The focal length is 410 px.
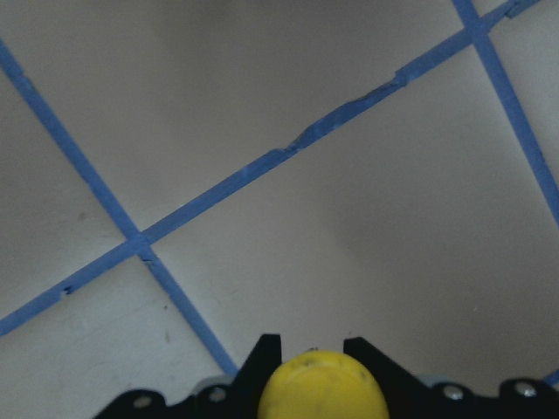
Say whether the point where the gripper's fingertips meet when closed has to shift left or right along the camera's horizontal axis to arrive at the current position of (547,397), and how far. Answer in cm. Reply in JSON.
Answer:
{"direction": "right", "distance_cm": 5.4}

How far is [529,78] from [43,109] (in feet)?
0.956

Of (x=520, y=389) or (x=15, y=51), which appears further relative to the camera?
(x=15, y=51)

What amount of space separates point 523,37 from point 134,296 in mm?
288

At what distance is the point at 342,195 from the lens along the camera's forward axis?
256 mm

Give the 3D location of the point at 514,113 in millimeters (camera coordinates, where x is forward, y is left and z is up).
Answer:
(248, -142, 59)

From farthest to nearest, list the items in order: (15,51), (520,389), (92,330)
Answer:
(92,330) → (15,51) → (520,389)

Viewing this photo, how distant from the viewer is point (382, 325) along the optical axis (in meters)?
0.275

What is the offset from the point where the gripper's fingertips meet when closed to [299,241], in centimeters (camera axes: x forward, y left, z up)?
(10.1, 0.0, 3.7)

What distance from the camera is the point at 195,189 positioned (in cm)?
25.3

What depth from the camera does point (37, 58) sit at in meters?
0.233

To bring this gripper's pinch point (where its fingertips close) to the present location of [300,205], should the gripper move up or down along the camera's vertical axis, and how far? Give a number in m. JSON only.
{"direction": "up", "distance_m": 0.060}

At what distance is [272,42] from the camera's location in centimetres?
23.5

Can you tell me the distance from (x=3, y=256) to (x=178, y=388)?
144mm

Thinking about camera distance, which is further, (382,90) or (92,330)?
(92,330)

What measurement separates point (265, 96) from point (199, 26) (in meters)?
0.054

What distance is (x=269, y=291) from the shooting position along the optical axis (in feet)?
0.880

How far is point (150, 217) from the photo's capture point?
0.838 feet

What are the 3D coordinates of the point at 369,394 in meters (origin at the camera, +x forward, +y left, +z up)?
(0.109, -0.024, -0.050)

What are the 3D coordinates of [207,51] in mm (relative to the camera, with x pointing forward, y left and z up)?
(235, 43, 92)

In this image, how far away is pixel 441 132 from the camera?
0.249 metres

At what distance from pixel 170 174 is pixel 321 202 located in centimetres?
9.5

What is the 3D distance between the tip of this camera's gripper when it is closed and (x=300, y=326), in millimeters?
116

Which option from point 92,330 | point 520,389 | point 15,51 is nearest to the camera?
point 520,389

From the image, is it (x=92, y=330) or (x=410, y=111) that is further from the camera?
(x=92, y=330)

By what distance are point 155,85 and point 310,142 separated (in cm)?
9.7

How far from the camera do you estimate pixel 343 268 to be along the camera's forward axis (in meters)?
0.266
